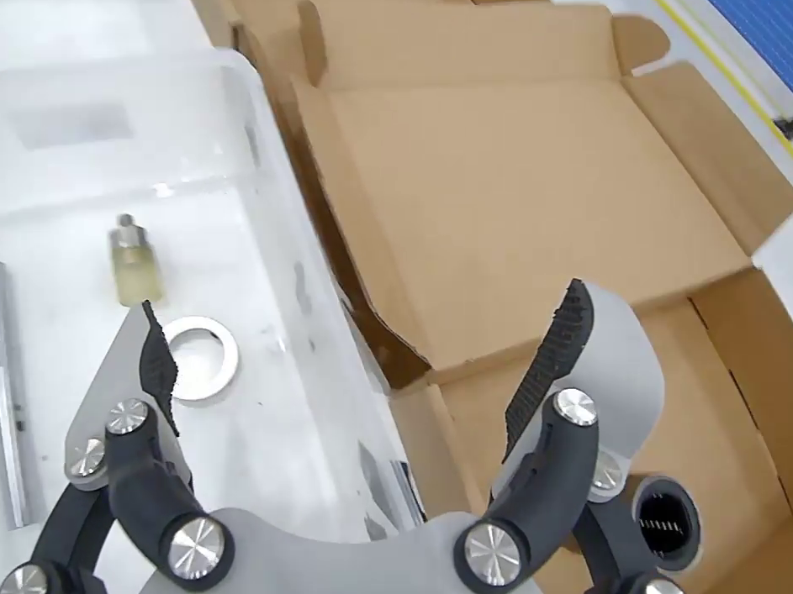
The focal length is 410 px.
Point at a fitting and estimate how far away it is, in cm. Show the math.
Location: (134, 265)
Edge pixels: (111, 263), (154, 255)
Size in pixels = sqrt((154 - 111)^2 + (263 - 255)^2) = 44 px
True size: about 2.6 cm
Depth = focal length * true size / size in pixels = 410 * 2.6 / 44 = 24.2 cm
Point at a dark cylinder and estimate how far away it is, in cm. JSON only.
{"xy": [666, 523], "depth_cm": 21.7}
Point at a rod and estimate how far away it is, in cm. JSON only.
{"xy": [1, 391], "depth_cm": 22.0}
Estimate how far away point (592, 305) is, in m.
0.094
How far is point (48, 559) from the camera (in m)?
0.069
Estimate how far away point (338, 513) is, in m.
0.234
